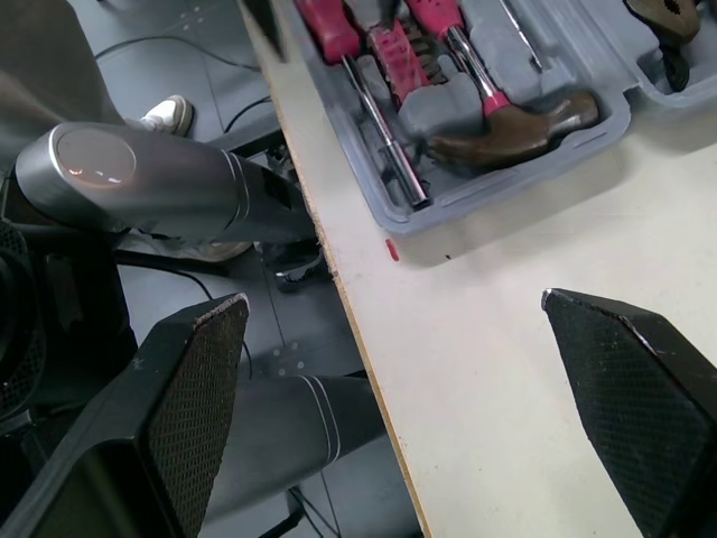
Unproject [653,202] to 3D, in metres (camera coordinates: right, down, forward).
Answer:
(0.129, -0.030, 0.191)

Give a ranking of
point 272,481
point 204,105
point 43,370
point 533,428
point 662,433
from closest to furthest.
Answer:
point 662,433
point 533,428
point 43,370
point 272,481
point 204,105

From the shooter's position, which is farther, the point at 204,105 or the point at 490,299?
the point at 204,105

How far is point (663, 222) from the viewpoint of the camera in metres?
0.188

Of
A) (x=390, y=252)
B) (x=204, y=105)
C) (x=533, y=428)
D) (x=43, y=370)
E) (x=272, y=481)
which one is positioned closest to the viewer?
(x=533, y=428)

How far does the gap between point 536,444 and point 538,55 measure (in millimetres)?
175

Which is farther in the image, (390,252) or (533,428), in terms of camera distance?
(390,252)

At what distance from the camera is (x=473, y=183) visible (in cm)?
19.2

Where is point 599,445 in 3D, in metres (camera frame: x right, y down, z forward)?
(0.046, 0.033, 0.083)

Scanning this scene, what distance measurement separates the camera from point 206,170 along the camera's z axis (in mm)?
407

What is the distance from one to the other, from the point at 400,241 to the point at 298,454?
0.215 metres

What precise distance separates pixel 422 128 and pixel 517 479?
0.519ft

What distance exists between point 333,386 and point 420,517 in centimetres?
22.2

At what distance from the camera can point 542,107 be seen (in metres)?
0.201

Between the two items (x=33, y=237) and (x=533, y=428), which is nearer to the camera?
(x=533, y=428)

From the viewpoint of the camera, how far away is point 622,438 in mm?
75

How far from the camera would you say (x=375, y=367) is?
202 millimetres

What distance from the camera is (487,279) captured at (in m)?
0.199

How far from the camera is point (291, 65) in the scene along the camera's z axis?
0.812 feet

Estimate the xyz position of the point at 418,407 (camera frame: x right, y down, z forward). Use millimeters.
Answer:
(26, 61, 194)

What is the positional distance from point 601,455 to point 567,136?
152mm

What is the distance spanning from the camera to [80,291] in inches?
11.84

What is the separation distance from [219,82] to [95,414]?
49.22 inches
